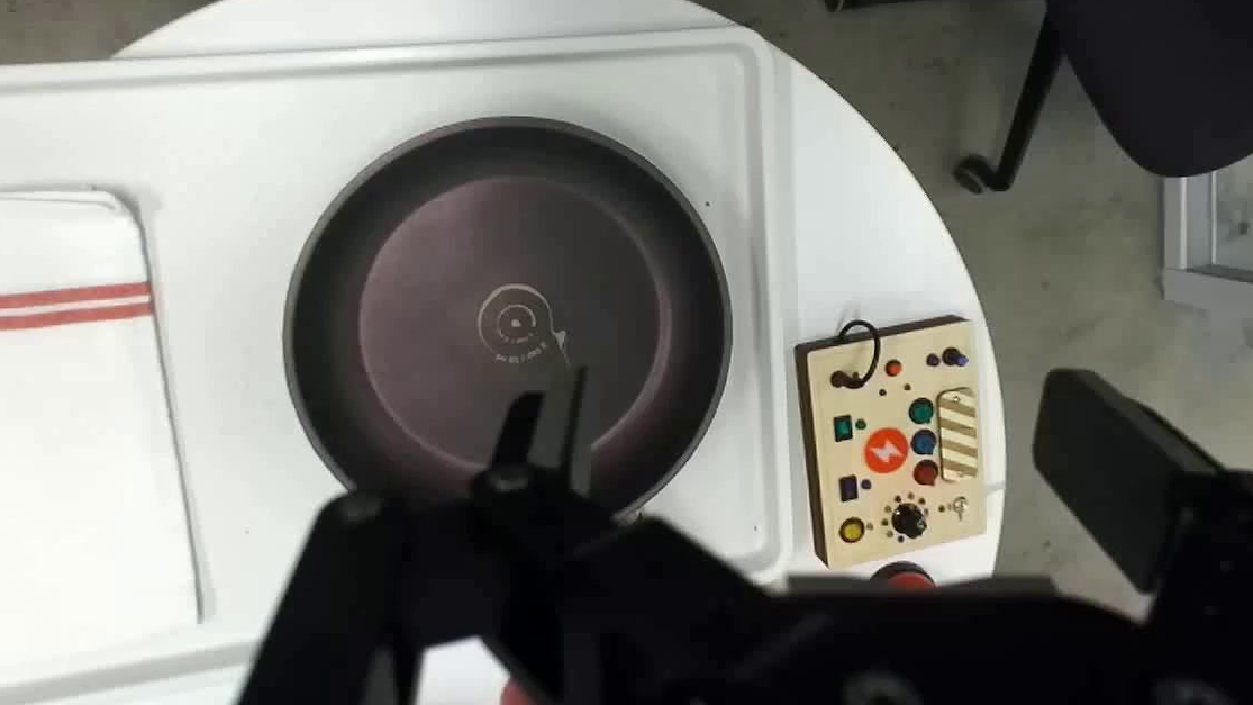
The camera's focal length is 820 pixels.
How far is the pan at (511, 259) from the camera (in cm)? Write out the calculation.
Real size ~ 30.4 cm
Edge pixels: (287, 307), (728, 319)
Size in pixels = sqrt((728 - 287)**2 + (319 - 307)**2) = 441 px
Distance = focal length * real size / size in pixels = 820 * 30.4 / 441 = 56.5 cm
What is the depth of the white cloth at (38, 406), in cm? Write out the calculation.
Real size ~ 34.1 cm
Edge pixels: (7, 193), (75, 656)
Size in pixels = sqrt((75 - 7)**2 + (656 - 193)**2) = 468 px
Distance = focal length * real size / size in pixels = 820 * 34.1 / 468 = 59.7 cm
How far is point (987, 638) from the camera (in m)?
0.090
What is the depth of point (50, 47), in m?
1.133
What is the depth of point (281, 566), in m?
0.632
